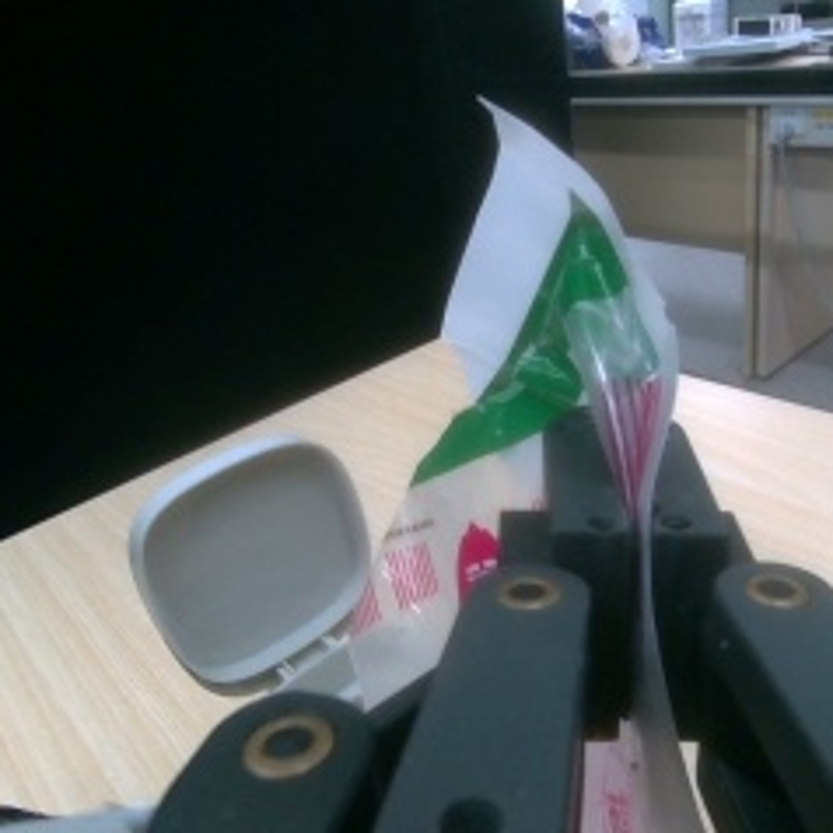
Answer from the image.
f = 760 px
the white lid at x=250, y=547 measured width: 7.4 cm
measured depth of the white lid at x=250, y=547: 24.9 cm
